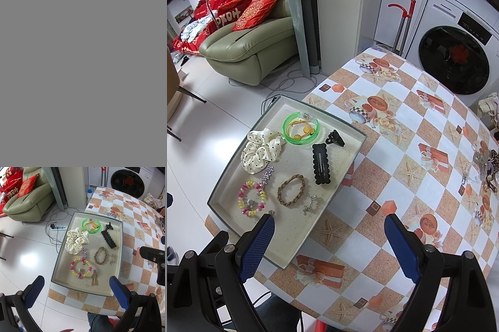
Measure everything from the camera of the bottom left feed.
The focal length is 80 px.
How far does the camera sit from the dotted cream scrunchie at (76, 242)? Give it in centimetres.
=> 26.9 centimetres
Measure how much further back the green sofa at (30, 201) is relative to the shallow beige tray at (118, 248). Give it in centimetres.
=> 27.0 centimetres
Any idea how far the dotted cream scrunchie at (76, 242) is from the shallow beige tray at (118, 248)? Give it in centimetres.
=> 16.7 centimetres
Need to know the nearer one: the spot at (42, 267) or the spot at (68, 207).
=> The spot at (42, 267)
